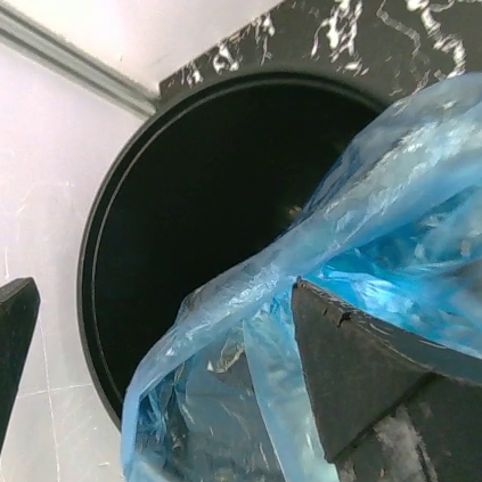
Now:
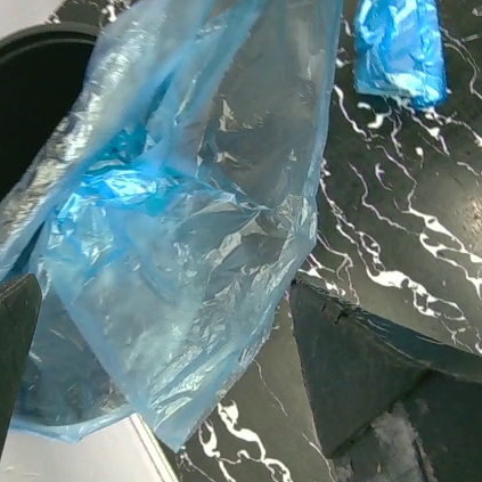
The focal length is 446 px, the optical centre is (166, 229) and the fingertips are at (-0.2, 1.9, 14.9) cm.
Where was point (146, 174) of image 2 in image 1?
[403, 291]
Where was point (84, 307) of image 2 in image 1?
[273, 398]
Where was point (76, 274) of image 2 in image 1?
[276, 361]
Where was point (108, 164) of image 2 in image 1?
[359, 263]
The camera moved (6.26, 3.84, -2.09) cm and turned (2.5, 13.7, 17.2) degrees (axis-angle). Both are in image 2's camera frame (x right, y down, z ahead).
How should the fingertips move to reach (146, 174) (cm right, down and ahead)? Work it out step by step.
Same point in image 1: (403, 291)
Lens distortion: small
With the camera's turn undone = (403, 291) rotated by (-2.5, -13.7, -17.2) degrees = (291, 253)
Parallax in x = 291 - 146 = 145 px
Pixels from centre = 291 - 166 = 125 px
Depth = (focal length × move right - pixels from centre × move ahead) / parallax = (446 × 6.26 - 125 × (-2.09)) / 145 = (2791.96 - (-261.25)) / 145 = 3053.21 / 145 = 21.1 cm
Right of the camera = (x - centre x) × depth / focal length = (146 - 166) × 21.1 / 446 = -0.9 cm
Down from the camera = (y - centre y) × depth / focal length = (174 - 229) × 21.1 / 446 = -2.6 cm
Offset = (right, down, depth) - fingertips = (-0.9, -2.6, 21.1) - (-0.2, 1.9, 14.9) = (-0.7, -4.5, 6.2) cm
Between the fingers? no
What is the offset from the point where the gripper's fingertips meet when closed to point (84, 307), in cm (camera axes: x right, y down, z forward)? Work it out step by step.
Same point in image 1: (273, 398)
Lens distortion: small
With the camera's turn undone = (273, 398) rotated by (-2.5, -13.7, -17.2) degrees = (213, 390)
Parallax in x = 213 - 84 = 129 px
Pixels from centre = 213 - 166 = 47 px
Depth = (focal length × move right - pixels from centre × move ahead) / parallax = (446 × 6.26 - 47 × (-2.09)) / 129 = (2791.96 - (-98.23)) / 129 = 2890.19 / 129 = 22.4 cm
Right of the camera = (x - centre x) × depth / focal length = (84 - 166) × 22.4 / 446 = -4.1 cm
Down from the camera = (y - centre y) × depth / focal length = (307 - 229) × 22.4 / 446 = 3.9 cm
Offset = (right, down, depth) - fingertips = (-4.1, 3.9, 22.4) - (-0.2, 1.9, 14.9) = (-3.9, 2.0, 7.5) cm
Between the fingers? no
